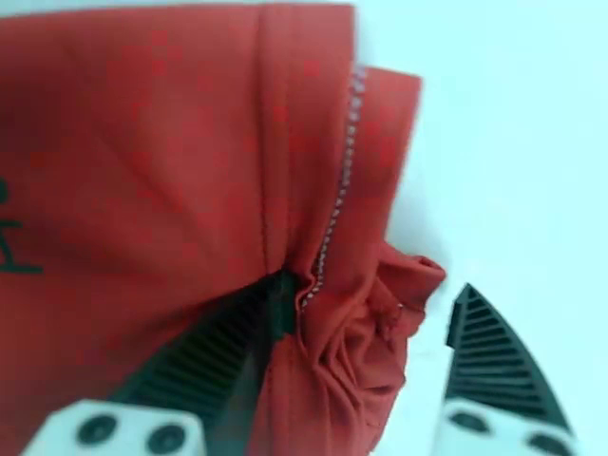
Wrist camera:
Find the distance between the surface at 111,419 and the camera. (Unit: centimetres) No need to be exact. 7 centimetres
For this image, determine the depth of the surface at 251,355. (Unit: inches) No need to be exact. 4 inches
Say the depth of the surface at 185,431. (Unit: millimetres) 72 millimetres
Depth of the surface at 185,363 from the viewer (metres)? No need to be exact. 0.09 metres
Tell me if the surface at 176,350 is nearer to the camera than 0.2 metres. yes
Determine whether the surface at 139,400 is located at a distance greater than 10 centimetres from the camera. no
